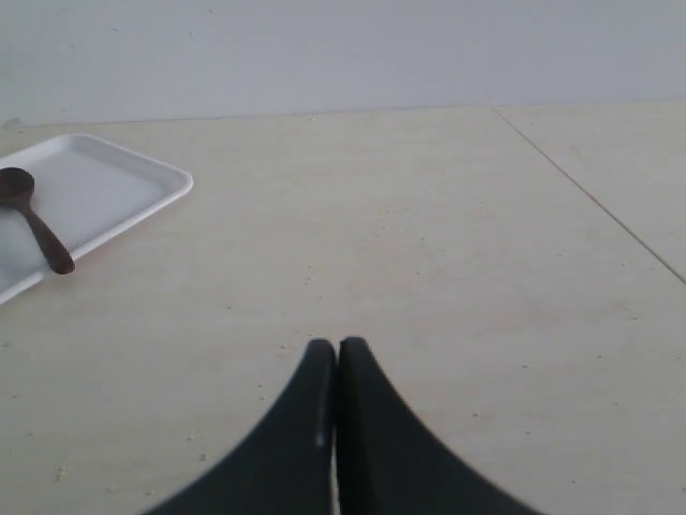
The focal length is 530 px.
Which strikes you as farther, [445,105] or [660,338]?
[445,105]

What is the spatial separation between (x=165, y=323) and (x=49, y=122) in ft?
1.274

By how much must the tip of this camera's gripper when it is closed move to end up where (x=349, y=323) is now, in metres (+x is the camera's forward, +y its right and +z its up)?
(0.252, 0.007, -0.030)

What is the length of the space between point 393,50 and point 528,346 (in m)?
0.426

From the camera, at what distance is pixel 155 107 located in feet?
2.102

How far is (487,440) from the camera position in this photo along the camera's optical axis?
30.0cm

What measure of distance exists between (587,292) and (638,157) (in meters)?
0.283

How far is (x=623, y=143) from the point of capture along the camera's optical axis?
0.640 m

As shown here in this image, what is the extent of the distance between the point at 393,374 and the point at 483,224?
0.656 feet

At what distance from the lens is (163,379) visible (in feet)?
1.074

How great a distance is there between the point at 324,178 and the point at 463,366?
26.2 centimetres

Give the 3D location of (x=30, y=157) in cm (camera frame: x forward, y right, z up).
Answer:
(54.3, -31.5, 8.0)

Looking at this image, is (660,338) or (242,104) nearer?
(660,338)

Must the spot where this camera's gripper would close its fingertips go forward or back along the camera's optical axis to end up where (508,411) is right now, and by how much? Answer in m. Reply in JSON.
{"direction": "forward", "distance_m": 0.197}

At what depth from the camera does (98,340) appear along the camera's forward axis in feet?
1.152

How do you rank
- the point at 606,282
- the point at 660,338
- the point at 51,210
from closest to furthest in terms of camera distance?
the point at 660,338 < the point at 606,282 < the point at 51,210

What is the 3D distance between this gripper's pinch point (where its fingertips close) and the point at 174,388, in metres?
0.233

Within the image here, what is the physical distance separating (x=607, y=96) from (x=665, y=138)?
12.4 cm

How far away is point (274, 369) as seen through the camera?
0.336 metres

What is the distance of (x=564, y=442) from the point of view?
301 millimetres

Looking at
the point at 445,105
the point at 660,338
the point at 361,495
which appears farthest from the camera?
the point at 445,105

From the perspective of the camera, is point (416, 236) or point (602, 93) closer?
point (416, 236)

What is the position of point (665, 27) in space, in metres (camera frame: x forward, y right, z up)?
(0.701, 0.428, 0.274)

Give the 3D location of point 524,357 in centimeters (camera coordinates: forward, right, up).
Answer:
(35.2, 12.2, -8.1)

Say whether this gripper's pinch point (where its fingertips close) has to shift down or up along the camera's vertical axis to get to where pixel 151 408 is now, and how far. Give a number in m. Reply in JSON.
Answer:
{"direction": "down", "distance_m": 0.069}

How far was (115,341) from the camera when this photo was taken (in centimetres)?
35.1

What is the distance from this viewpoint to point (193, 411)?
1.016 feet
